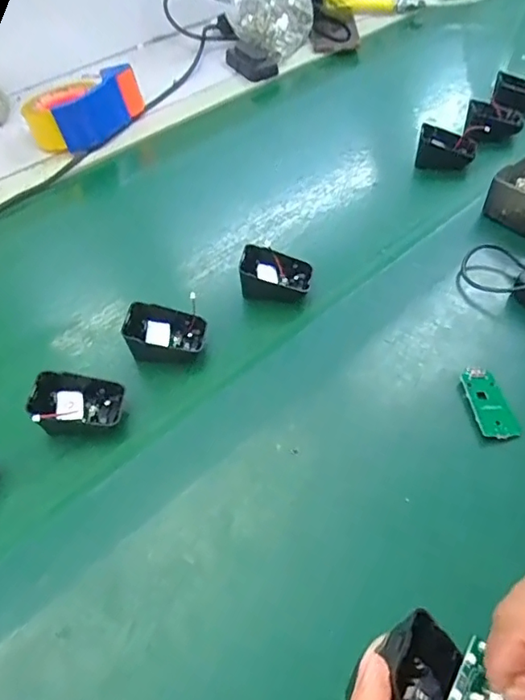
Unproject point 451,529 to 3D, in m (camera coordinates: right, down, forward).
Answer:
(0.128, 0.121, 0.365)

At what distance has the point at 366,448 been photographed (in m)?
0.407

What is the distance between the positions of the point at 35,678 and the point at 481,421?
1.143 feet

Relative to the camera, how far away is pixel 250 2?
0.890 m

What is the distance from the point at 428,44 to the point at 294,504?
96.2 centimetres

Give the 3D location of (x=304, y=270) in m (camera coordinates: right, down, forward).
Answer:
(0.041, -0.077, 0.520)

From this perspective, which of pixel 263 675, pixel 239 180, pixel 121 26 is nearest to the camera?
pixel 263 675

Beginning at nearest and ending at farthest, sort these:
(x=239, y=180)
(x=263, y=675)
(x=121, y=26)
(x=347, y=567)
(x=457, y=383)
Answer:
(x=263, y=675) → (x=347, y=567) → (x=457, y=383) → (x=239, y=180) → (x=121, y=26)

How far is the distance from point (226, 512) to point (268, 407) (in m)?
0.091

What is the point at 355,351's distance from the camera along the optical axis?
468 mm

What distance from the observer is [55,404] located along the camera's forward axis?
1.382 feet

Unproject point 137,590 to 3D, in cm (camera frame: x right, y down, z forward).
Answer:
(-8.0, 15.5, 34.5)

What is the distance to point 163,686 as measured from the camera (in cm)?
31.7

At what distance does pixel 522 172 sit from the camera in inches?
23.03

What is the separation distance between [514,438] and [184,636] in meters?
0.274

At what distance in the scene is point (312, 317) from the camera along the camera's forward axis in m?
0.500

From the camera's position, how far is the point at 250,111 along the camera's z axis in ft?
2.856

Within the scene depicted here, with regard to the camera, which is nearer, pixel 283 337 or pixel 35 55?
pixel 283 337

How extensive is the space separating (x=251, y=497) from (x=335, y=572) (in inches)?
2.98

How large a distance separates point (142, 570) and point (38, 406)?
148 mm

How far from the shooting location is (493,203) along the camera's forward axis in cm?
55.1

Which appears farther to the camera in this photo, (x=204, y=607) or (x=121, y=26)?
(x=121, y=26)

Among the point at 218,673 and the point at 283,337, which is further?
the point at 283,337
